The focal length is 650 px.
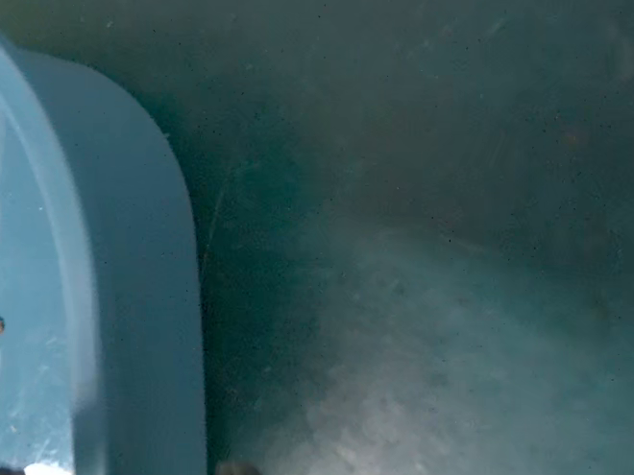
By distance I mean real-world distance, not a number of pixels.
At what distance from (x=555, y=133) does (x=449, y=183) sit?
1.9 centimetres

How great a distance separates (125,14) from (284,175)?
0.181 feet

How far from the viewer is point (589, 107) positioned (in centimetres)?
13.8

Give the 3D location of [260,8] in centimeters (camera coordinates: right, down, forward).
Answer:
(-1.2, -4.9, 14.7)

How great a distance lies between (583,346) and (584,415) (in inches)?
0.46

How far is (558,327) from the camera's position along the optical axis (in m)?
0.143

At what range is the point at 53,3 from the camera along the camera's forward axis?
157mm

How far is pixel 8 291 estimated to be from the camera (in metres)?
0.165

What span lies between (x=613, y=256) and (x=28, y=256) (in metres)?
0.126

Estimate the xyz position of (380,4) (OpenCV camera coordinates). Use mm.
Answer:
(12, -46, 142)

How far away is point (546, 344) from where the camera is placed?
0.471 ft

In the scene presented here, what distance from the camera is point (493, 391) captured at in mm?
146

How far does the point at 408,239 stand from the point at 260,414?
50 millimetres

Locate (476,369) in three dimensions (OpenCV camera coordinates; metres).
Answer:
(0.028, 0.023, 0.147)

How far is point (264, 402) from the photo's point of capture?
15.7 cm

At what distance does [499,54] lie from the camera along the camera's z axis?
0.458ft

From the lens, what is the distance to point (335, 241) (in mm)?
150

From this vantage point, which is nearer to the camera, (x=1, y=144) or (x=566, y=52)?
(x=566, y=52)
